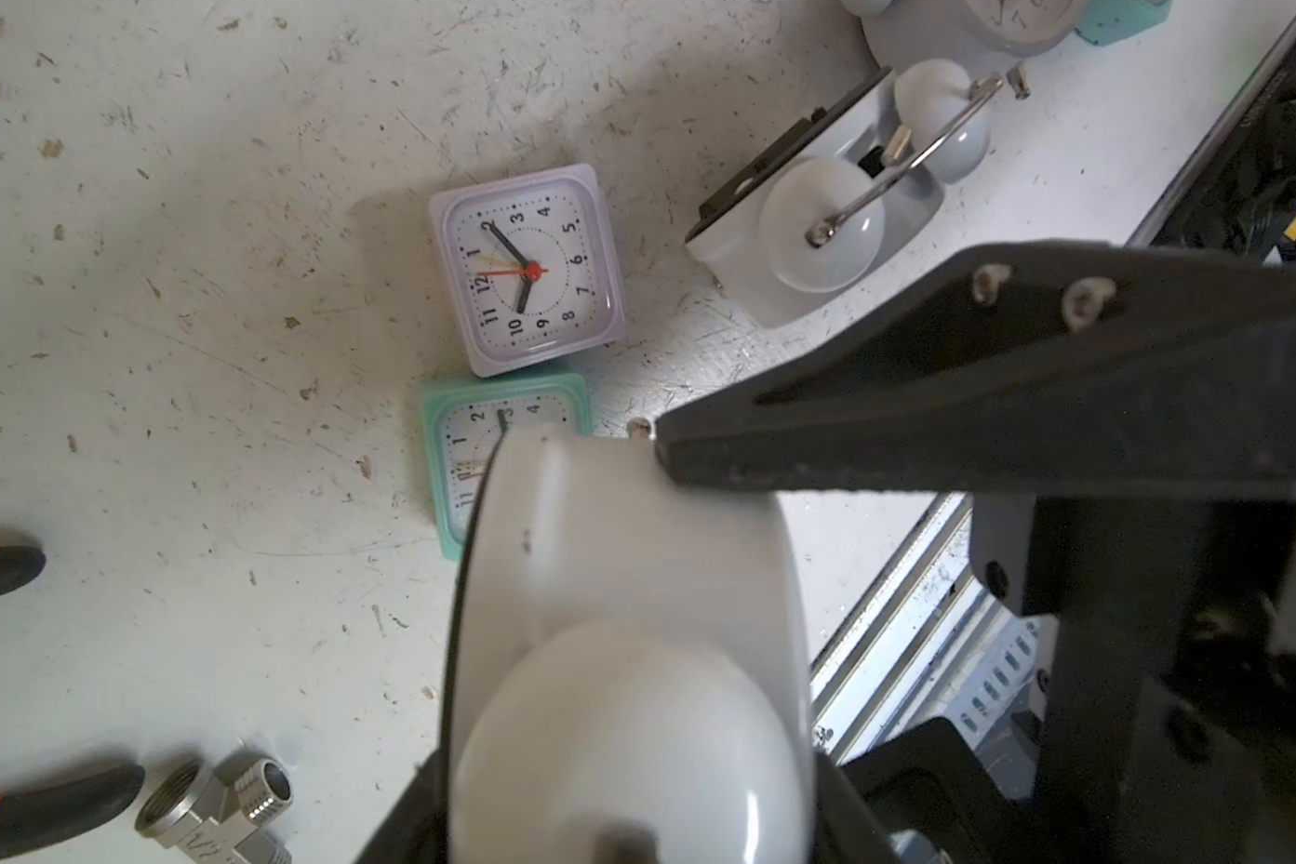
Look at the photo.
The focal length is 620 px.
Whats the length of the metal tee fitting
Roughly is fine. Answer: 6 centimetres
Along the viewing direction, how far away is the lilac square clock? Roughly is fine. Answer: 22 centimetres
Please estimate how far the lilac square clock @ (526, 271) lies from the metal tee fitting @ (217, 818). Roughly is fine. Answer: 21 centimetres
